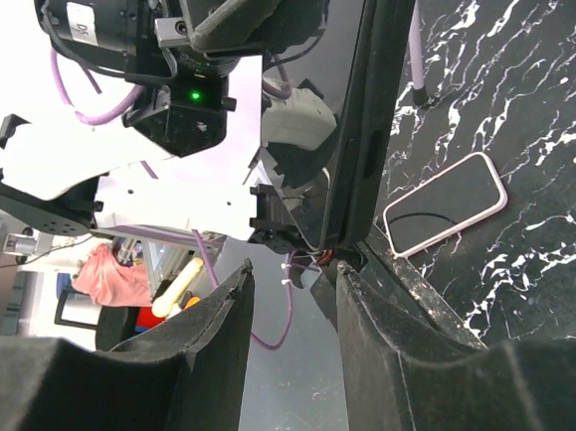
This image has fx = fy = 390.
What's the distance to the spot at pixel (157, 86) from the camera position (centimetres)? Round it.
27 centimetres
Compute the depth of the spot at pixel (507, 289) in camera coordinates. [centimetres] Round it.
39 centimetres
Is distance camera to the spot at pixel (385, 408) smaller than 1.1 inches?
no
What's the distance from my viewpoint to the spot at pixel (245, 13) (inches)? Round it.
5 inches
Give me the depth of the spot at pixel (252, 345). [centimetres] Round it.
72 centimetres
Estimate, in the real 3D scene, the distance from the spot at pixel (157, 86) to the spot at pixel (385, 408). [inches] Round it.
10 inches
